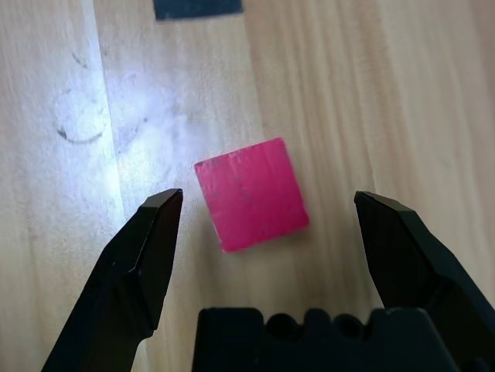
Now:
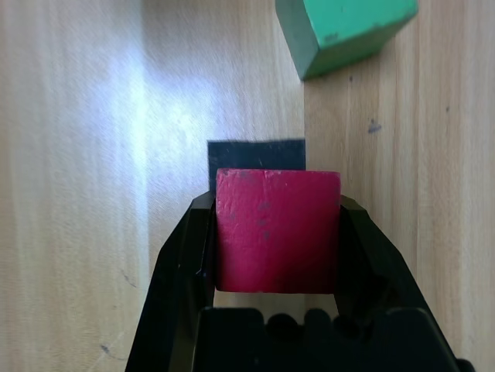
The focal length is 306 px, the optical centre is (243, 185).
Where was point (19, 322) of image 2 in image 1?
out of view
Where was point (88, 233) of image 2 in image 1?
[29, 28]
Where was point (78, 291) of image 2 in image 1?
[23, 83]
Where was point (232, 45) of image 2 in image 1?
out of view
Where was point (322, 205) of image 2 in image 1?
moved
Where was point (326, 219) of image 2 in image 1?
moved
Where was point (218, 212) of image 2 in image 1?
on the gripper
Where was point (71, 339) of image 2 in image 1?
[20, 131]
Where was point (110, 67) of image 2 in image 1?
out of view
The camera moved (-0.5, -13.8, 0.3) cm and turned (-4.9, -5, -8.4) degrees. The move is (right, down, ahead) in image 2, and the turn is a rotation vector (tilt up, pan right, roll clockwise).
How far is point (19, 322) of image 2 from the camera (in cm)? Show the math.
In image 1: out of view, so can't triangulate
Estimated depth ≈ 15.8 cm
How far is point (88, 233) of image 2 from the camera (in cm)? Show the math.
In image 1: (29, 28)
Lens distortion: small
Corrected for the turn = (29, 28) rotated by (4.9, 5, 8.4) degrees = (83, -25)
Shift in y = -25 - 233 = -258 px
Pixels from centre = -25 - 185 = -210 px
Depth = (focal length · move down - pixels from centre · move ahead) / shift = (306 · (-13.8) - (-210) · 0.3) / (-258) = (-4222.8 - (-63)) / (-258) = -4159.8 / (-258) = 16.1 cm
